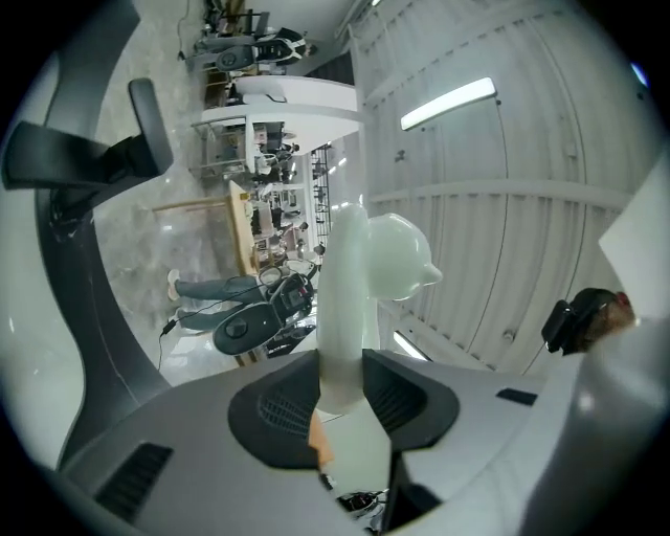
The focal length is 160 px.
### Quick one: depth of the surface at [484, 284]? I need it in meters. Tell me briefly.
Relative to the camera, the surface at [484, 284] sits at a depth of 1.284 m.

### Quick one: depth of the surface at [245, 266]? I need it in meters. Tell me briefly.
Relative to the camera, the surface at [245, 266] sits at a depth of 1.203 m.

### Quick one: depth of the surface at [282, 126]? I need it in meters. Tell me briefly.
Relative to the camera, the surface at [282, 126] sits at a depth of 2.235 m.

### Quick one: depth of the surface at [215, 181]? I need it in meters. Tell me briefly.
Relative to the camera, the surface at [215, 181] sits at a depth of 1.941 m.

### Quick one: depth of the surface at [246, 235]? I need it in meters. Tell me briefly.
Relative to the camera, the surface at [246, 235] sits at a depth of 1.391 m.

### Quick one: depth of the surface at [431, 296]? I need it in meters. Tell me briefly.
Relative to the camera, the surface at [431, 296] sits at a depth of 1.993 m.

